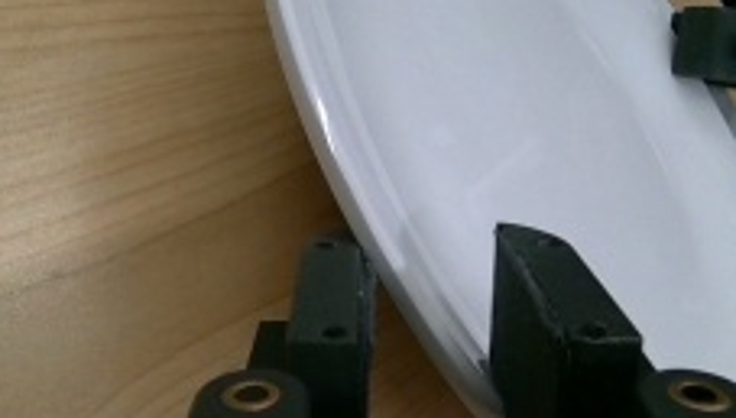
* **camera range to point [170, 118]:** 14.0 cm
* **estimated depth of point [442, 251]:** 12.9 cm
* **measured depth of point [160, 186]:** 13.2 cm
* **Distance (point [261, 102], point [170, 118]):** 2.3 cm
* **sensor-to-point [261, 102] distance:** 15.6 cm
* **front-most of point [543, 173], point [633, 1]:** point [543, 173]
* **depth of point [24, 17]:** 13.0 cm
